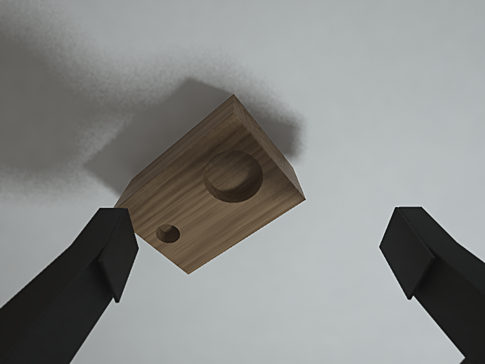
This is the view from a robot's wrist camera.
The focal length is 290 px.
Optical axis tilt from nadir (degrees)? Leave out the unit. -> 29
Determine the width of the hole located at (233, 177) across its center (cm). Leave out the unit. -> 2.7
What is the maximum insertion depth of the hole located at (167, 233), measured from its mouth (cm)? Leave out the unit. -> 0.7
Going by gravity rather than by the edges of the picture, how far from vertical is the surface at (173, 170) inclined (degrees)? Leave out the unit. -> 90
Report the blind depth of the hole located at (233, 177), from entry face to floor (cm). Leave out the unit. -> 0.9
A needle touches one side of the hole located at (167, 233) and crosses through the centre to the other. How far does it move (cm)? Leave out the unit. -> 1.2
